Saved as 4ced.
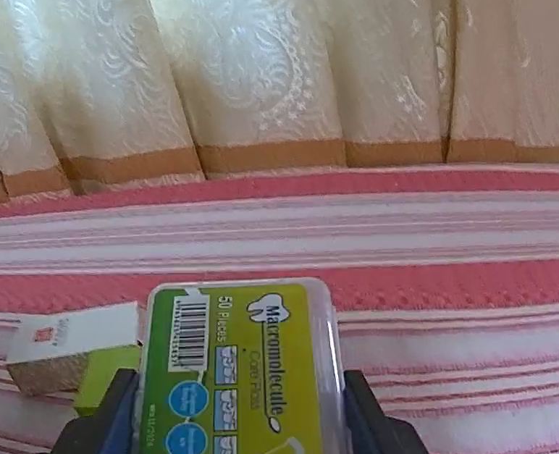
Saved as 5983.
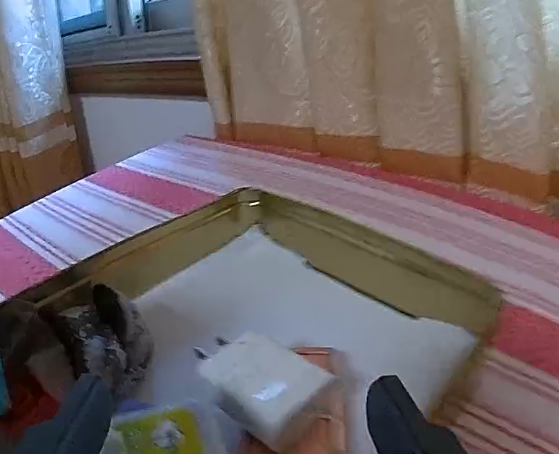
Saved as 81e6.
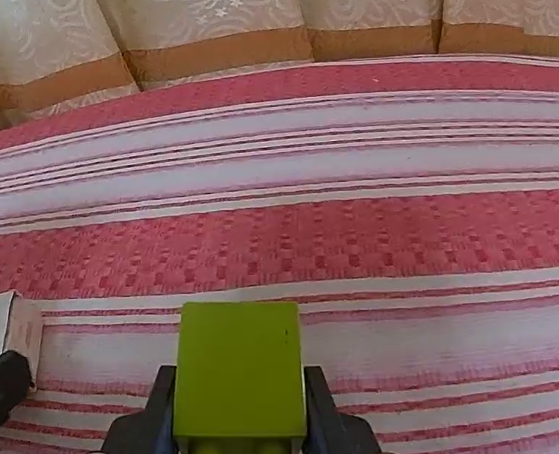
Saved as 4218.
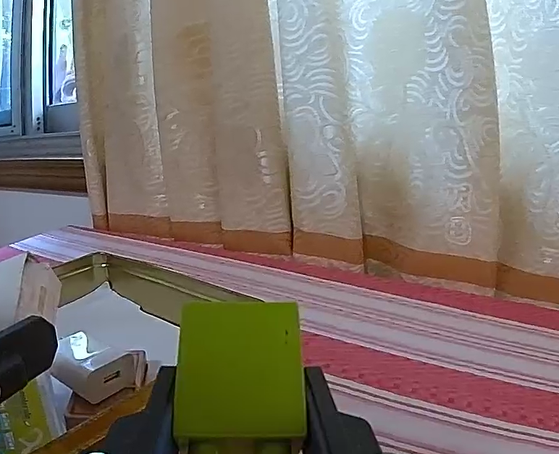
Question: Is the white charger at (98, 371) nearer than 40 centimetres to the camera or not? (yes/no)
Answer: Yes.

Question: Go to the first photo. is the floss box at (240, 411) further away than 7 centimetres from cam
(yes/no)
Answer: Yes.

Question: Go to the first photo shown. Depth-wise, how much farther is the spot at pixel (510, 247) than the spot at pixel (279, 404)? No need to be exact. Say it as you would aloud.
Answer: Twenty centimetres.

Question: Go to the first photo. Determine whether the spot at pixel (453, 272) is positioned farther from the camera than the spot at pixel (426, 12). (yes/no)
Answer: No.

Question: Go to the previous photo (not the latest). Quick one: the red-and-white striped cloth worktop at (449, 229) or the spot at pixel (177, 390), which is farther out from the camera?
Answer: The red-and-white striped cloth worktop at (449, 229).

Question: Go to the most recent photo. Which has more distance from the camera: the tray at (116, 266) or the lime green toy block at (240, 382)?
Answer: The tray.

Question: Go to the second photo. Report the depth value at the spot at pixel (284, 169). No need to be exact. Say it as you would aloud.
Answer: Forty-nine centimetres.

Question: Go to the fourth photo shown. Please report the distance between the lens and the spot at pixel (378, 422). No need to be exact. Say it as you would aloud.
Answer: Twenty-five centimetres.

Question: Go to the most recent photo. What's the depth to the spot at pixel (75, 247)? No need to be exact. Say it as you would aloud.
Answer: Fifty-seven centimetres.

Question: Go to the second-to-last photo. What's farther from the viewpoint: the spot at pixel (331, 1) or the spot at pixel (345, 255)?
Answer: The spot at pixel (331, 1).

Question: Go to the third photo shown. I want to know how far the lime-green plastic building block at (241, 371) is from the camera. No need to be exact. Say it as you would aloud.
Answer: Ten centimetres.

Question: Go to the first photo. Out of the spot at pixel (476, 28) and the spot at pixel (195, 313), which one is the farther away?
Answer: The spot at pixel (476, 28).

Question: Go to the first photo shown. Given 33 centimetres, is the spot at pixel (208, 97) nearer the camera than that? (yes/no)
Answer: No.

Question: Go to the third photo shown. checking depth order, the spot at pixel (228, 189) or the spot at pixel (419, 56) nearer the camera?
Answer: The spot at pixel (228, 189).

